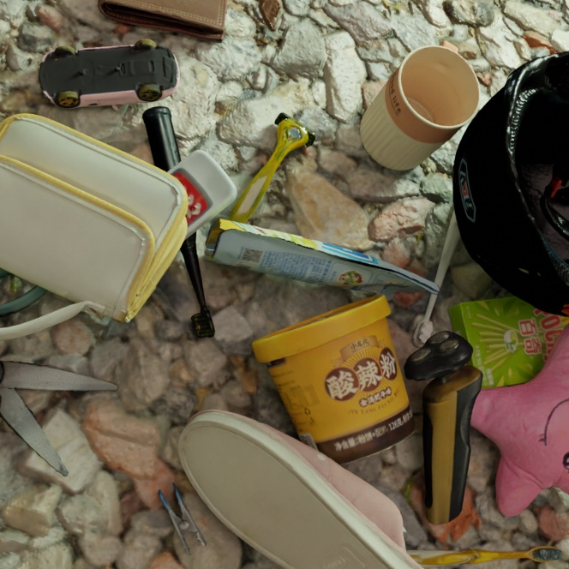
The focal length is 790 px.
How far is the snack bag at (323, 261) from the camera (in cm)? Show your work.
Endpoints: (207, 238), (439, 291)
Physical size ≈ 20.4 cm
Apparent size = √((439 − 207)² + (291 − 238)²) = 238 px
Depth = focal length × physical size / apparent size = 790 × 20.4 / 238 = 67.7 cm
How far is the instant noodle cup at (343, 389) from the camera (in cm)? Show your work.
Endpoints: (315, 316), (367, 456)
Physical size ≈ 12.4 cm
Apparent size = √((367 − 315)² + (456 − 316)²) = 149 px
Depth = focal length × physical size / apparent size = 790 × 12.4 / 149 = 65.7 cm
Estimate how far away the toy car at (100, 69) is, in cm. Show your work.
Endpoints: (39, 81), (178, 69)
Physical size ≈ 12.6 cm
Apparent size = √((178 − 39)² + (81 − 69)²) = 140 px
Depth = focal length × physical size / apparent size = 790 × 12.6 / 140 = 71.1 cm
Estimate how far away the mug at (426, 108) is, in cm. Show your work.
Endpoints: (370, 156), (466, 60)
Physical size ≈ 13.1 cm
Apparent size = √((466 − 370)² + (156 − 60)²) = 136 px
Depth = focal length × physical size / apparent size = 790 × 13.1 / 136 = 76.1 cm
